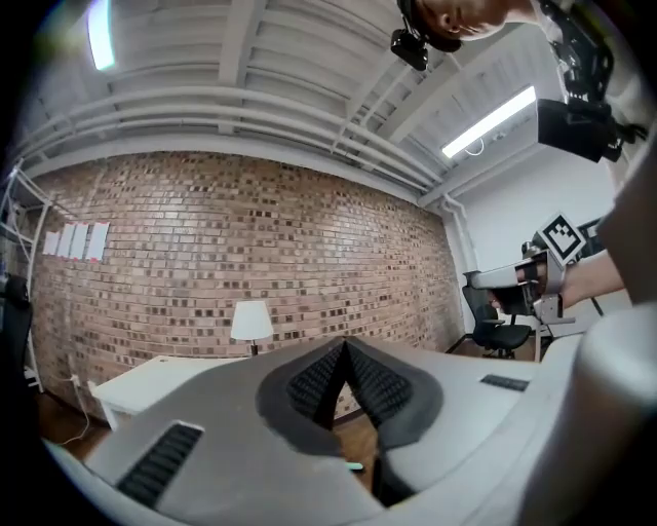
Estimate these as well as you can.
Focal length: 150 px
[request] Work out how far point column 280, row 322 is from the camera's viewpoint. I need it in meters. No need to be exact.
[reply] The camera is 0.94 meters from point column 280, row 322.
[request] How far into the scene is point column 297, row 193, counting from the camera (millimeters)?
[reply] I'd estimate 1226 millimeters.
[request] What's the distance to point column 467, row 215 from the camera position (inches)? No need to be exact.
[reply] Its depth is about 78 inches.
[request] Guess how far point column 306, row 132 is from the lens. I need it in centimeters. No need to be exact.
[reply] Estimated at 129 centimeters.
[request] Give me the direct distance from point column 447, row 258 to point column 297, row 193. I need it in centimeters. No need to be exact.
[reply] Around 242 centimeters, point to point.
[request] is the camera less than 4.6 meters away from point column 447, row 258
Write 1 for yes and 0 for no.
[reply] 1
